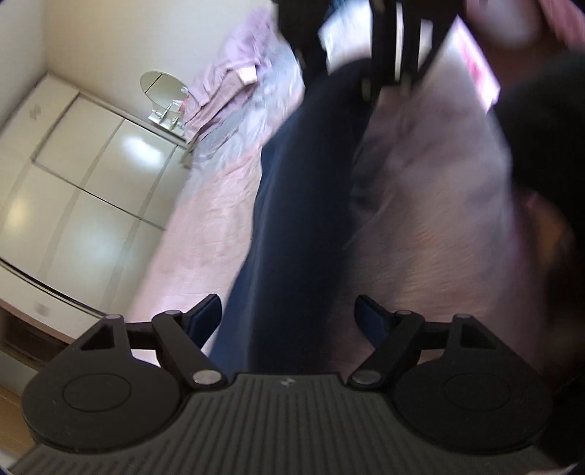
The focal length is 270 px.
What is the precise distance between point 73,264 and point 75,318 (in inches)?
18.36

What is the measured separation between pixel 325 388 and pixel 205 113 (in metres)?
1.340

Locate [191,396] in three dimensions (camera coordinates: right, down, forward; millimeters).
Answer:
(-24, 39, 53)

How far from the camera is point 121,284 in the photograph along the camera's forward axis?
6.646ft

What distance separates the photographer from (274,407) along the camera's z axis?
5.1 centimetres

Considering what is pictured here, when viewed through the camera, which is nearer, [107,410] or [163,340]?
[107,410]

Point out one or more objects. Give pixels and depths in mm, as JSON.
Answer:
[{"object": "pillows", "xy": [234, 69], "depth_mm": 932}]

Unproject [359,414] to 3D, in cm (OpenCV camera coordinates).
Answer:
(1.5, 3.9, 4.8)

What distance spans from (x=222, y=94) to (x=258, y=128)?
1.643 ft

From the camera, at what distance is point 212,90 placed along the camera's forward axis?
106.8 centimetres

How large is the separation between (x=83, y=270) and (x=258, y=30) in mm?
2247

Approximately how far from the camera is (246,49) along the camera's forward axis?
0.955m

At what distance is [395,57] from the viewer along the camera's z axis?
17.9 centimetres

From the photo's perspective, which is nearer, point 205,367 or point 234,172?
point 205,367

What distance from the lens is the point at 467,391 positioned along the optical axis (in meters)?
0.047

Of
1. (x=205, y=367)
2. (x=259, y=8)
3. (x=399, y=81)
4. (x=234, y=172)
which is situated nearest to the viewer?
(x=205, y=367)

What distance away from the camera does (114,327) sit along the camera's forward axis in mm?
77

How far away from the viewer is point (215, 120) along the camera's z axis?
1.187m
